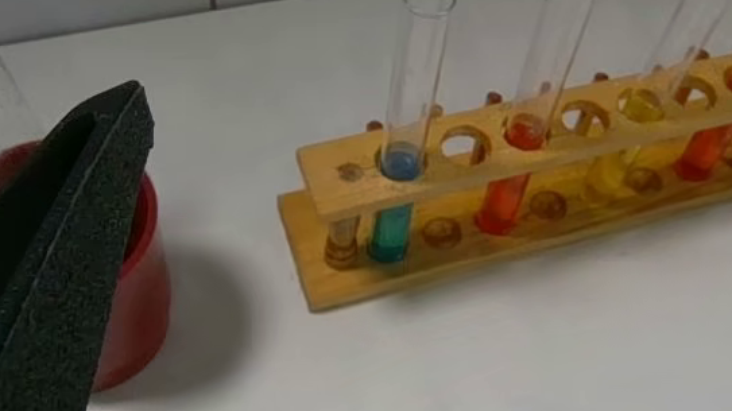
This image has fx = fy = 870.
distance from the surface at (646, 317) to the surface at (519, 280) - 7 cm
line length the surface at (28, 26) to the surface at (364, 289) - 26 cm
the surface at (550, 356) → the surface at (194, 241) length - 19 cm
